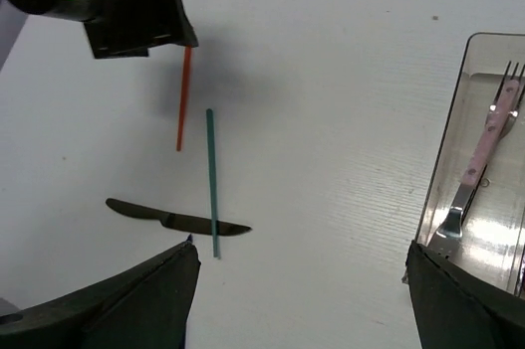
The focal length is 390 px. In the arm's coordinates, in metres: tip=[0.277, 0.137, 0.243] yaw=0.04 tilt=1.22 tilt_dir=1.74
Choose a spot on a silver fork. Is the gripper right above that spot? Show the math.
Silver fork: pixel (503, 111)
Spot straight below the gripper: (395, 298)
Error right in the image ≈ 0.108 m
Error up in the image ≈ 0.157 m
Image right, in the arm's axes = (cos(yaw), sin(yaw)) = (cos(0.04), sin(0.04)) = (0.999, 0.040)
Image up, in the arm's axes = (-sin(yaw), cos(yaw)) = (-0.040, 0.999)
Move = error right × image right + error up × image up = 0.108 × (0.999, 0.040) + 0.157 × (-0.040, 0.999) = (0.102, 0.161) m
Goal = tip + move = (0.277, 0.137) + (0.102, 0.161) = (0.379, 0.298) m
Distance to move = √(0.102² + 0.161²) = 0.191 m
Lined up (within 0.02 m)? 0.191 ≥ 0.02, so no
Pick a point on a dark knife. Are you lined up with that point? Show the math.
Dark knife: pixel (180, 222)
Spot straight below the gripper: (395, 298)
Error right in the image ≈ -0.245 m
Error up in the image ≈ 0.091 m
Image right, in the arm's axes = (cos(yaw), sin(yaw)) = (cos(0.04), sin(0.04)) = (0.999, 0.040)
Image up, in the arm's axes = (-sin(yaw), cos(yaw)) = (-0.040, 0.999)
Move = error right × image right + error up × image up = -0.245 × (0.999, 0.040) + 0.091 × (-0.040, 0.999) = (-0.248, 0.081) m
Goal = tip + move = (0.277, 0.137) + (-0.248, 0.081) = (0.029, 0.218) m
Distance to move = √((-0.248)² + 0.081²) = 0.261 m
Lined up (within 0.02 m)? 0.261 ≥ 0.02, so no
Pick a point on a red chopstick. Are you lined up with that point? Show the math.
Red chopstick: pixel (184, 92)
Spot straight below the gripper: (395, 298)
Error right in the image ≈ -0.260 m
Error up in the image ≈ 0.269 m
Image right, in the arm's axes = (cos(yaw), sin(yaw)) = (cos(0.04), sin(0.04)) = (0.999, 0.040)
Image up, in the arm's axes = (-sin(yaw), cos(yaw)) = (-0.040, 0.999)
Move = error right × image right + error up × image up = -0.260 × (0.999, 0.040) + 0.269 × (-0.040, 0.999) = (-0.271, 0.258) m
Goal = tip + move = (0.277, 0.137) + (-0.271, 0.258) = (0.006, 0.395) m
Distance to move = √((-0.271)² + 0.258²) = 0.374 m
Lined up (within 0.02 m)? 0.374 ≥ 0.02, so no
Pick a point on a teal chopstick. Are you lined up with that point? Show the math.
Teal chopstick: pixel (209, 112)
Spot straight below the gripper: (395, 298)
Error right in the image ≈ -0.217 m
Error up in the image ≈ 0.229 m
Image right, in the arm's axes = (cos(yaw), sin(yaw)) = (cos(0.04), sin(0.04)) = (0.999, 0.040)
Image up, in the arm's axes = (-sin(yaw), cos(yaw)) = (-0.040, 0.999)
Move = error right × image right + error up × image up = -0.217 × (0.999, 0.040) + 0.229 × (-0.040, 0.999) = (-0.226, 0.220) m
Goal = tip + move = (0.277, 0.137) + (-0.226, 0.220) = (0.051, 0.357) m
Distance to move = √((-0.226)² + 0.220²) = 0.315 m
Lined up (within 0.02 m)? 0.315 ≥ 0.02, so no
